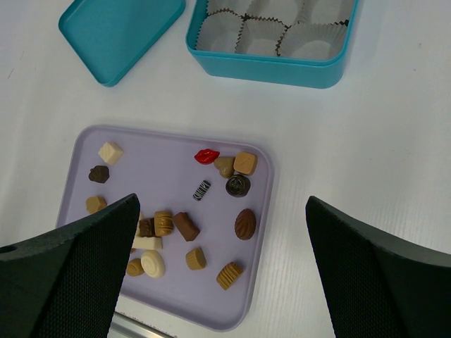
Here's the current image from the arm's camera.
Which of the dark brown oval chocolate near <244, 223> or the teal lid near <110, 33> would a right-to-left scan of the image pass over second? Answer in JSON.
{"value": "the teal lid"}
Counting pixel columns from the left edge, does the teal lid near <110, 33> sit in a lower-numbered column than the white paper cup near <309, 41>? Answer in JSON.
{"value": "yes"}
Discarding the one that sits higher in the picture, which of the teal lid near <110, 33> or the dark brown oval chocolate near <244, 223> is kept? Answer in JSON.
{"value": "the dark brown oval chocolate"}
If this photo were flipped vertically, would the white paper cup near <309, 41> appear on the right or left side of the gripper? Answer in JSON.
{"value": "right"}
